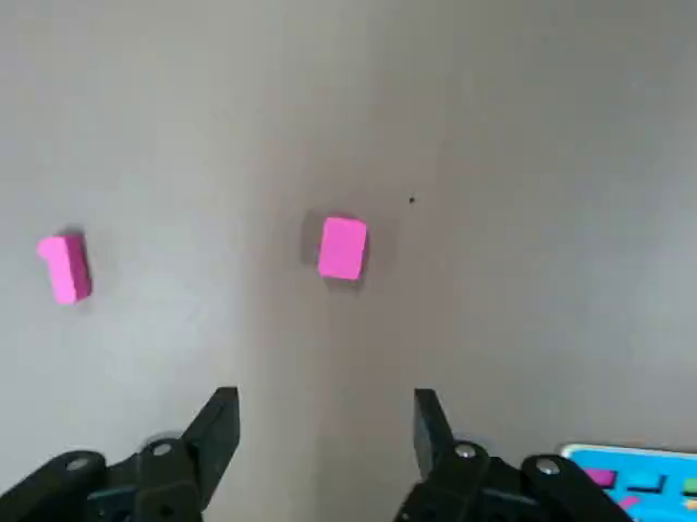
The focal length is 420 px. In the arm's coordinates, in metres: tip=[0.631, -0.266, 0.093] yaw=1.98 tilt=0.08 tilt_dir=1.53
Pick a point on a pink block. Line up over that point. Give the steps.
Pink block: at (344, 236)
Spot straight below the gripper: (328, 326)
Offset right in the image ≈ 0.010 m
Offset up in the image ≈ 0.055 m
Image right, in the arm's axes = (cos(yaw), sin(yaw)) = (cos(1.98), sin(1.98)) = (-0.398, 0.917)
Image up, in the arm's axes = (-sin(yaw), cos(yaw)) = (-0.917, -0.398)
Move = offset right · image right + offset up · image up = 0.010 · (-0.398, 0.917) + 0.055 · (-0.917, -0.398) = (-0.054, -0.013) m
Goal = tip + move = (0.631, -0.266) + (-0.054, -0.013) = (0.577, -0.279) m
Distance to move = √((-0.054)² + (-0.013)²) = 0.056 m
Already lined up (within 0.02 m)? 0.056 ≥ 0.02, so no
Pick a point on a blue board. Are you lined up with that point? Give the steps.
Blue board: at (651, 483)
Spot straight below the gripper: (328, 326)
Offset right in the image ≈ 0.209 m
Offset up in the image ≈ -0.110 m
Image right, in the arm's axes = (cos(yaw), sin(yaw)) = (cos(1.98), sin(1.98)) = (-0.398, 0.917)
Image up, in the arm's axes = (-sin(yaw), cos(yaw)) = (-0.917, -0.398)
Move = offset right · image right + offset up · image up = 0.209 · (-0.398, 0.917) + (-0.110) · (-0.917, -0.398) = (0.018, 0.235) m
Goal = tip + move = (0.631, -0.266) + (0.018, 0.235) = (0.649, -0.031) m
Distance to move = √(0.018² + 0.235²) = 0.236 m
Lined up (within 0.02 m)? 0.236 ≥ 0.02, so no
